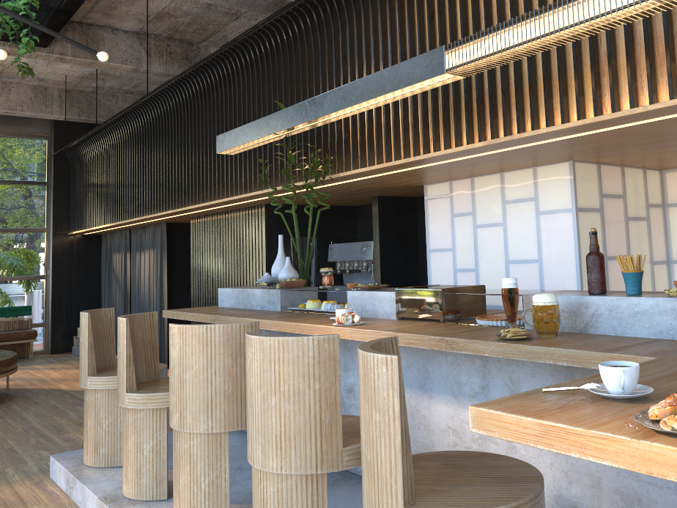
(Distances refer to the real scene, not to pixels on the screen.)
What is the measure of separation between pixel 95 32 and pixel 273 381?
7200mm

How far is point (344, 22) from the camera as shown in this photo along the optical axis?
501cm

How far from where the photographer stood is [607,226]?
4.68 m

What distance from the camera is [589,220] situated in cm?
456

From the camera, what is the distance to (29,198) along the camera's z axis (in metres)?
11.8

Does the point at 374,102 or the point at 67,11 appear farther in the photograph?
the point at 67,11

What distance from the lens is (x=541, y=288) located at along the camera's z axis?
475 cm

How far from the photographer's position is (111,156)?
9.98 meters

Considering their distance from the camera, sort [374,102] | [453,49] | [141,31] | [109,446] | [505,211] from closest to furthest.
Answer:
[453,49] < [374,102] < [109,446] < [505,211] < [141,31]

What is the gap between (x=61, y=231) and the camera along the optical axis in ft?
38.8

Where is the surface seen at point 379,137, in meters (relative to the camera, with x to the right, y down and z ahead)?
(0.30, -0.84, 4.66)

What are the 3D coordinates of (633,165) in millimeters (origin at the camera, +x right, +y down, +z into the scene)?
(2284, -679, 4831)

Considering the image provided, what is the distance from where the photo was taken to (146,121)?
340 inches

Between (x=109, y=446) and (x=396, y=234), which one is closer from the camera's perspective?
(x=109, y=446)

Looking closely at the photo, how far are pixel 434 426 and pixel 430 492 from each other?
1.48 metres

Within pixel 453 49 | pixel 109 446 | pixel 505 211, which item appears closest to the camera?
pixel 453 49

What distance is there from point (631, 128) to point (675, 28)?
612 millimetres

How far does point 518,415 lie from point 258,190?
5.01 meters

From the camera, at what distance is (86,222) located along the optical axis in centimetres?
1105

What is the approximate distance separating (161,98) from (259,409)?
249 inches

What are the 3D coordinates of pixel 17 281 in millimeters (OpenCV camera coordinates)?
(-5405, 440, 11643)

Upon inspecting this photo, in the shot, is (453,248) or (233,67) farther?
(233,67)

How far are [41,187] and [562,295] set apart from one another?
11110 millimetres
